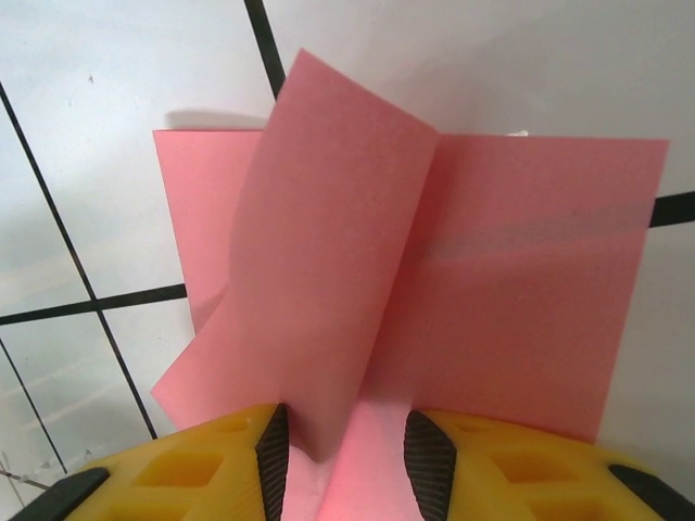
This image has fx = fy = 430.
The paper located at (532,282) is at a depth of 0.07 m.
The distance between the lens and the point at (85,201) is 0.12 m.
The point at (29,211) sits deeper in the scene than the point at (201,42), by 0.06 m.
